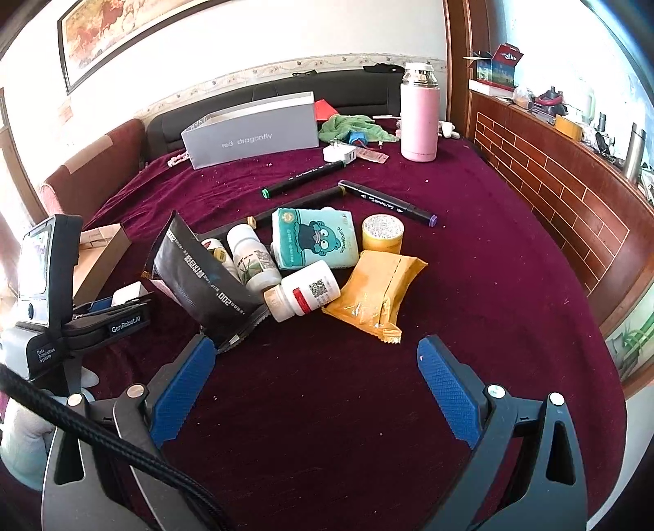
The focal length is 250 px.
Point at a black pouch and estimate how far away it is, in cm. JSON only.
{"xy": [204, 278], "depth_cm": 18.2}
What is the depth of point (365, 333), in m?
0.192
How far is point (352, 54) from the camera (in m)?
1.163
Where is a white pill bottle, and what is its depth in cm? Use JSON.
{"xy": [305, 292], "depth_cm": 19.1}
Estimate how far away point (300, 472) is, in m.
0.123
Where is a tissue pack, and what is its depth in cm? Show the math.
Location: (313, 241)
Opposite edges: (272, 239), (356, 238)
Size in the image = sqrt((356 - 272)^2 + (239 - 238)^2) = 84 px
Actual size ≈ 7.7 cm
Depth = focal length * actual size / size in the image = 250 * 7.7 / 84 = 22.9 cm
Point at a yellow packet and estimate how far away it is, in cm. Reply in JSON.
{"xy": [378, 286], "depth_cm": 19.1}
